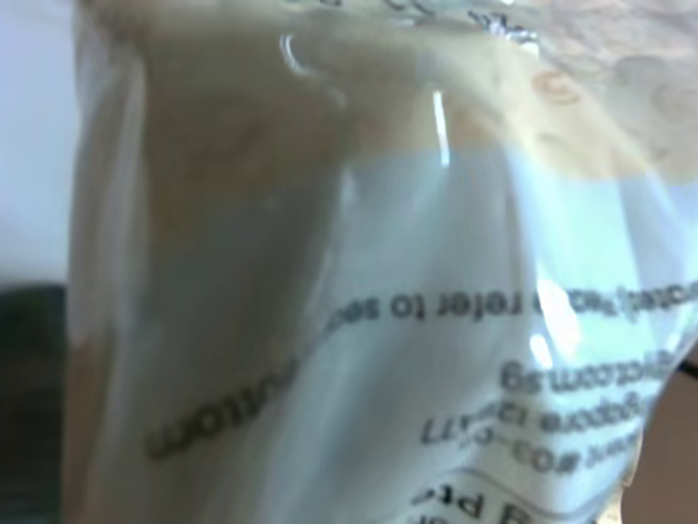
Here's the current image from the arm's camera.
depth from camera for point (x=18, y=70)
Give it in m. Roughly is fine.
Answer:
About 0.41 m.
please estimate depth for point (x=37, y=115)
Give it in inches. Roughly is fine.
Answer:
About 16 in.
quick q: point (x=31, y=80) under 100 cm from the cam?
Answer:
Yes.
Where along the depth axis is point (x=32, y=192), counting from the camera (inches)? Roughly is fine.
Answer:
About 17 in.
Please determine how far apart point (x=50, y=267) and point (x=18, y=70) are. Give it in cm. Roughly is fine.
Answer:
About 19 cm.
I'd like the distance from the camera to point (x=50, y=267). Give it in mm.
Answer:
About 504 mm.
